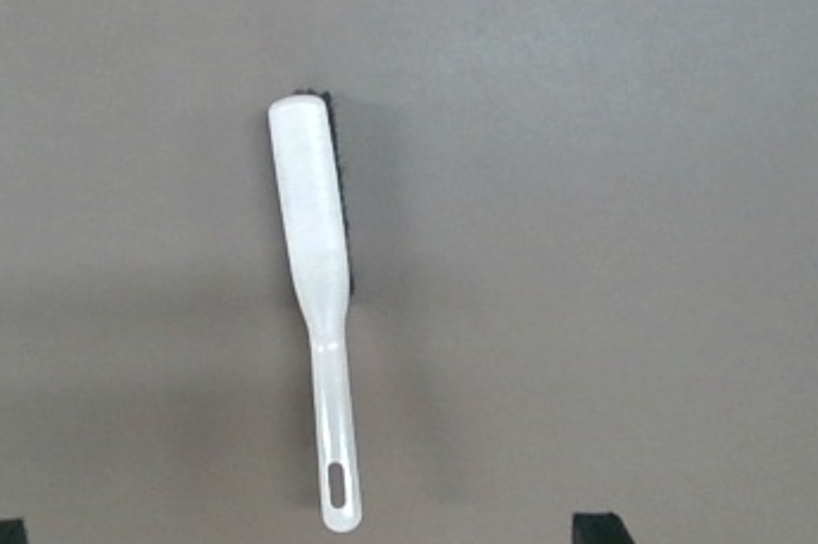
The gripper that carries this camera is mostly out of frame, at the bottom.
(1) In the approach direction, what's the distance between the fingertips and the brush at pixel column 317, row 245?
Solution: The brush at pixel column 317, row 245 is 43.7 centimeters ahead.
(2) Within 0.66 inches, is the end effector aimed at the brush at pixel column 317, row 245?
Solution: no
